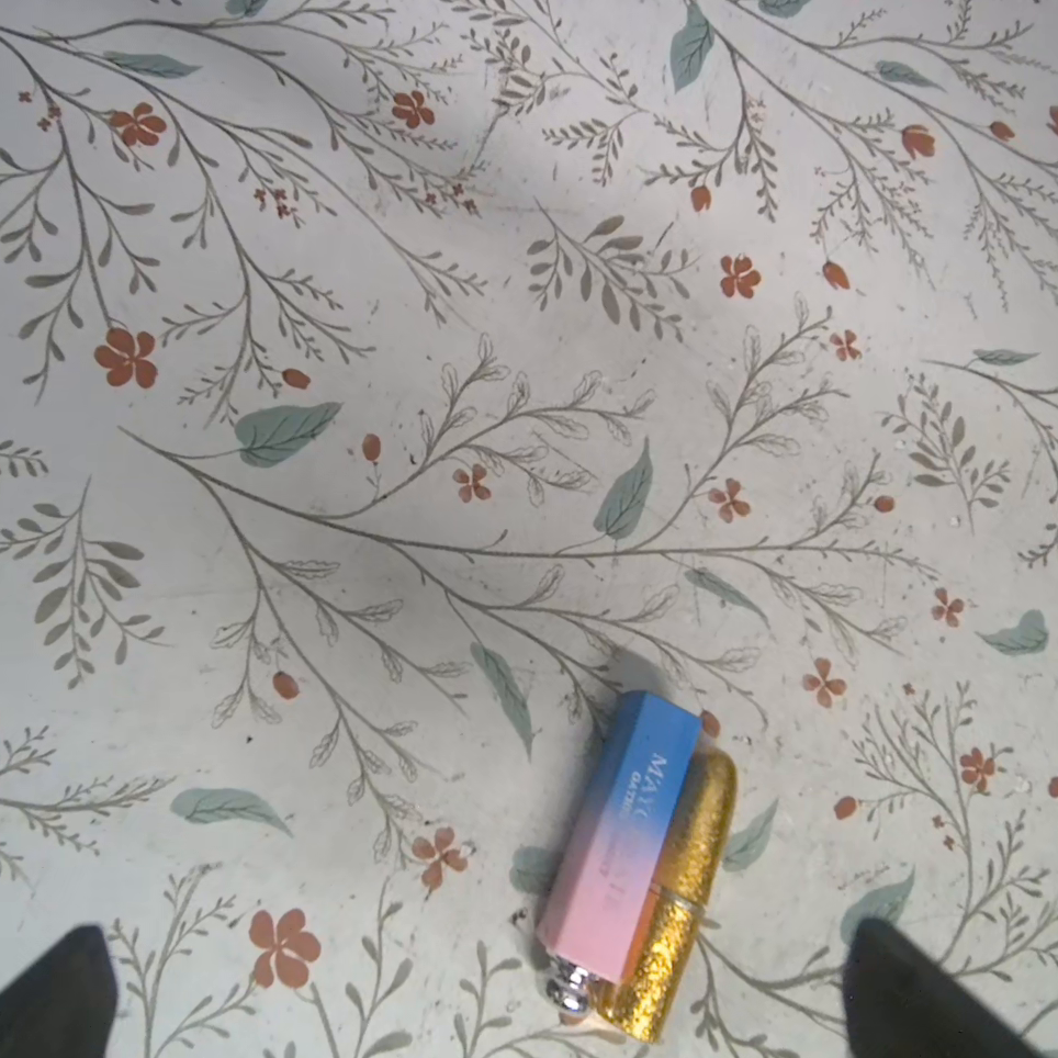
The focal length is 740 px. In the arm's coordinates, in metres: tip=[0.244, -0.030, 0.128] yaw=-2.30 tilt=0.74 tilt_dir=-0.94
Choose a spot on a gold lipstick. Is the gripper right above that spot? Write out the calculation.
Gold lipstick: at (673, 910)
Spot straight below the gripper: (393, 846)
Error right in the picture ≈ 0.074 m
Error up in the picture ≈ -0.015 m
Picture right, in the arm's axes = (cos(yaw), sin(yaw)) = (cos(-2.30), sin(-2.30)) = (-0.666, -0.746)
Picture up, in the arm's axes = (-sin(yaw), cos(yaw)) = (0.746, -0.666)
Move = error right × picture right + error up × picture up = 0.074 × (-0.666, -0.746) + (-0.015) × (0.746, -0.666) = (-0.060, -0.045) m
Target = tip + move = (0.244, -0.030) + (-0.060, -0.045) = (0.184, -0.075) m
Length of the move = √((-0.060)² + (-0.045)²) = 0.075 m
Lined up (within 0.02 m)? 0.075 ≥ 0.02, so no
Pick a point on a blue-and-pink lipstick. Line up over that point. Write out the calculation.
Blue-and-pink lipstick: at (618, 842)
Spot straight below the gripper: (393, 846)
Error right in the picture ≈ 0.058 m
Error up in the picture ≈ 0.002 m
Picture right, in the arm's axes = (cos(yaw), sin(yaw)) = (cos(-2.30), sin(-2.30)) = (-0.666, -0.746)
Picture up, in the arm's axes = (-sin(yaw), cos(yaw)) = (0.746, -0.666)
Move = error right × picture right + error up × picture up = 0.058 × (-0.666, -0.746) + 0.002 × (0.746, -0.666) = (-0.037, -0.045) m
Target = tip + move = (0.244, -0.030) + (-0.037, -0.045) = (0.207, -0.075) m
Length of the move = √((-0.037)² + (-0.045)²) = 0.058 m
Lined up to begin with (within 0.02 m)? 0.058 ≥ 0.02, so no
